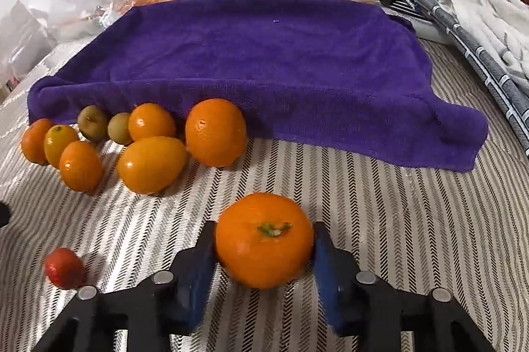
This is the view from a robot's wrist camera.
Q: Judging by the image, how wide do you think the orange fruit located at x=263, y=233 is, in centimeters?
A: roughly 4.0 cm
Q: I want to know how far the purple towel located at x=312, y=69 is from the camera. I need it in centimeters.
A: roughly 21.0 cm
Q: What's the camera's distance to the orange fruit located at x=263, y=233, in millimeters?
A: roughly 95 mm
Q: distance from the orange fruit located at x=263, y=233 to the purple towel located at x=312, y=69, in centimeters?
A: roughly 16.1 cm
